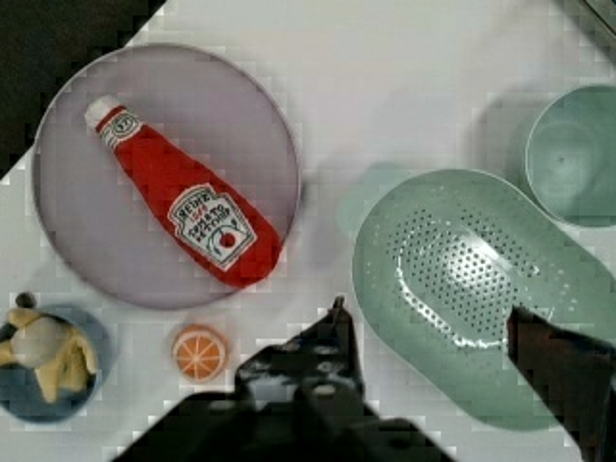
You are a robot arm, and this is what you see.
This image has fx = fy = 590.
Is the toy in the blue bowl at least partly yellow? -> Yes, it's partly yellow.
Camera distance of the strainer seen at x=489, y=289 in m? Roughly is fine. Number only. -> 0.56
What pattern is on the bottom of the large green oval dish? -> Many small round holes
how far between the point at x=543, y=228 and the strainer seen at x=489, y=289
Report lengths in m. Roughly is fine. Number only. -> 0.08
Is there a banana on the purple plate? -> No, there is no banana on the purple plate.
